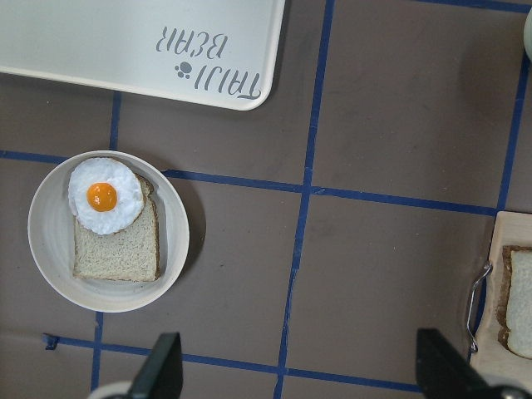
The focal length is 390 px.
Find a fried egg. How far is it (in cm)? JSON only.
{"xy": [105, 199], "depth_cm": 46.0}
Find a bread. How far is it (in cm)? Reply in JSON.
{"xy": [514, 311], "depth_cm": 45.7}
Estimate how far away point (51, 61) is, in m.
0.473
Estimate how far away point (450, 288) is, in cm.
48.5
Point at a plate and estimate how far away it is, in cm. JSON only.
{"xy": [51, 219], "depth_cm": 48.6}
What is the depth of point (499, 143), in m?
0.464
